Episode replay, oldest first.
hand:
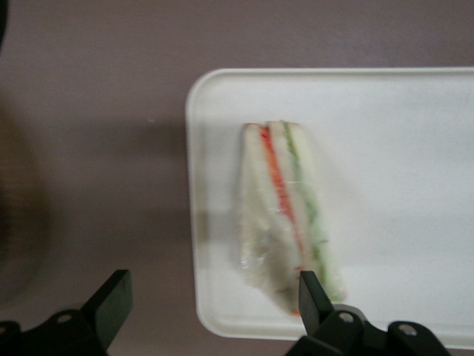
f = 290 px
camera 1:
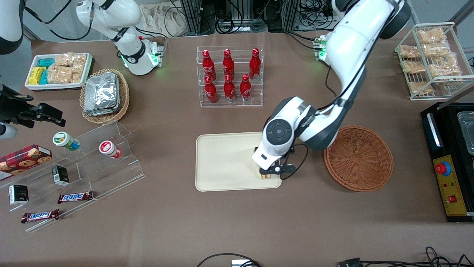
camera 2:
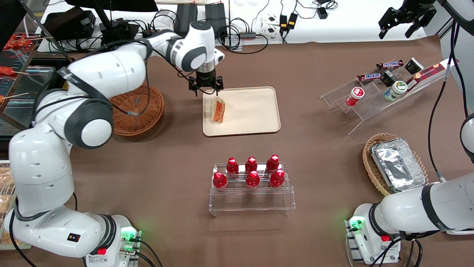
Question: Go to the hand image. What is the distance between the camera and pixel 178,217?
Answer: Pixel 178,217 sits about 285 millimetres away.

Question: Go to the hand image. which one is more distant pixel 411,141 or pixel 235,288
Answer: Pixel 235,288 sits farther back.

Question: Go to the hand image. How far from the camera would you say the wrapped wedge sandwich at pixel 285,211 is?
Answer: That's 229 millimetres.

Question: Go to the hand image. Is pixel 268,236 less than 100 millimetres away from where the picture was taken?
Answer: nope

